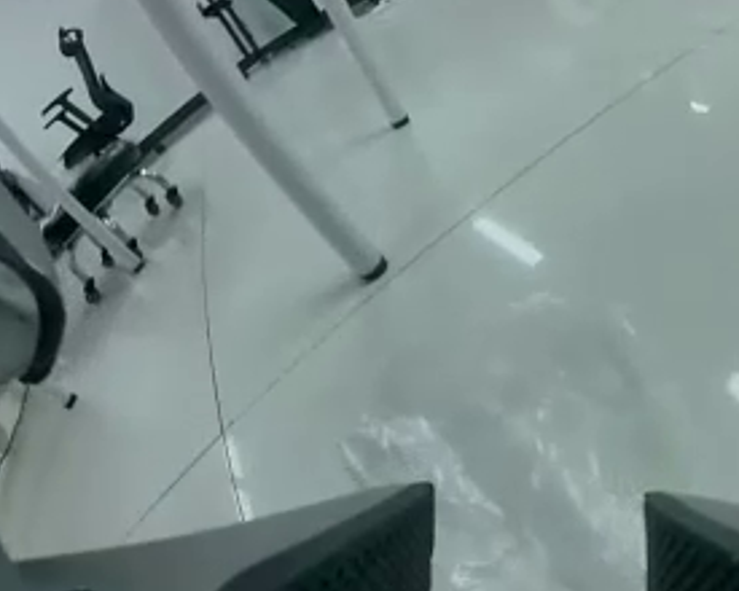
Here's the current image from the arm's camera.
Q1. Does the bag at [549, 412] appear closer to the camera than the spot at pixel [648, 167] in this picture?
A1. yep

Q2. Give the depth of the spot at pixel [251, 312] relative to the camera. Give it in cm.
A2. 48.0 cm, roughly.

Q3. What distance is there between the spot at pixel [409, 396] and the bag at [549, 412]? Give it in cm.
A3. Estimated: 10.0 cm.

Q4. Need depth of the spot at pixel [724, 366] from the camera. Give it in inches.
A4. The camera is 6.0 in from the spot at pixel [724, 366].

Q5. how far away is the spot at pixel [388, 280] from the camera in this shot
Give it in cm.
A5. Maybe 37.0 cm.

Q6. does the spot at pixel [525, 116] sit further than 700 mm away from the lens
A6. nope

